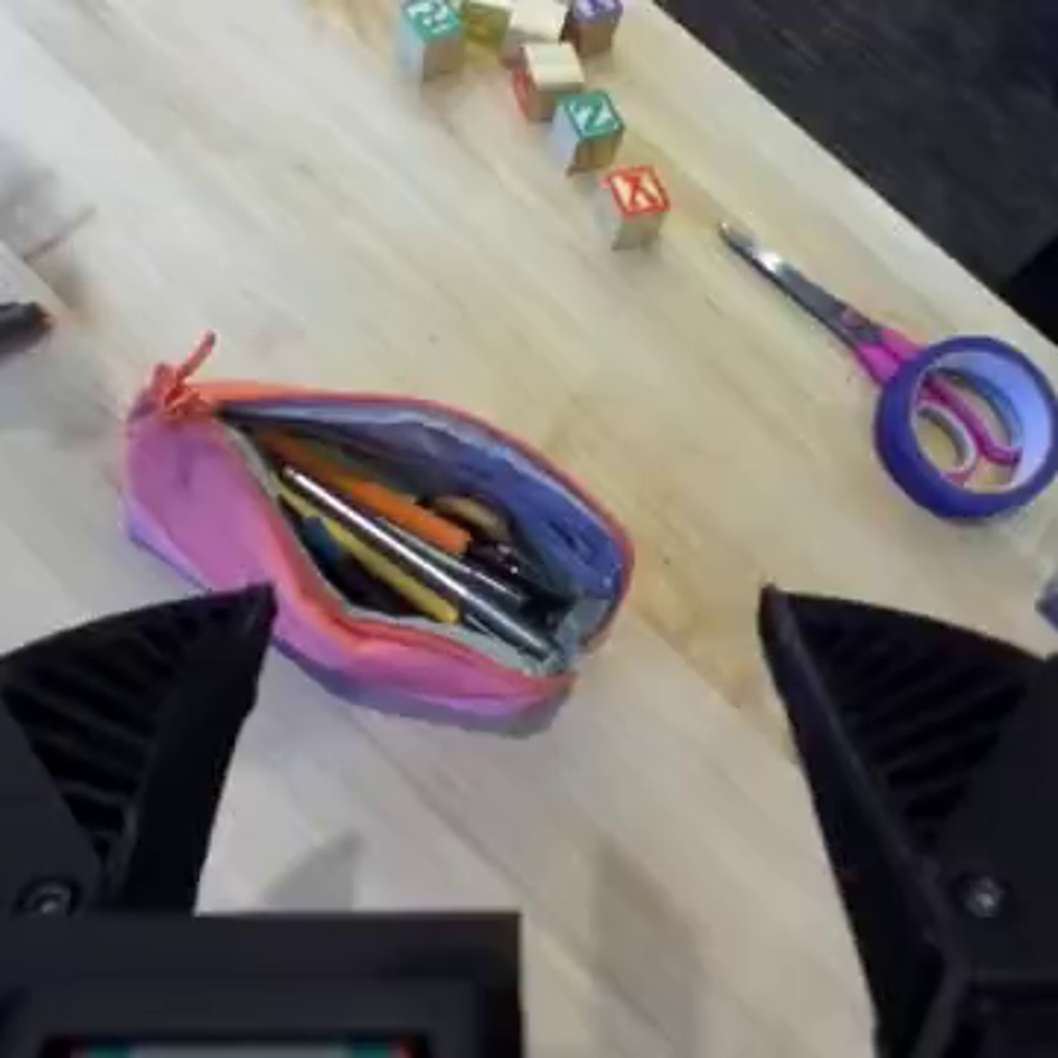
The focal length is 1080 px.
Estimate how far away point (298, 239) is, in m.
0.565
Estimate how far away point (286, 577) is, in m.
0.430
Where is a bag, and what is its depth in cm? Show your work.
Location: (407, 662)
Edges: (145, 392), (580, 660)
Size in pixels = √((580 - 145)² + (660 - 392)²) = 511 px
Real size ≈ 21.2 cm
Depth = focal length · real size / size in pixels = 1080 · 21.2 / 511 = 44.8 cm
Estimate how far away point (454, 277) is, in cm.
57.5
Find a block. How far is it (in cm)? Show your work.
Location: (589, 121)
Edges: (589, 92), (589, 168)
Size in pixels = 168 - 92 = 76 px
Real size ≈ 4.1 cm
Depth = focal length · real size / size in pixels = 1080 · 4.1 / 76 = 58.3 cm
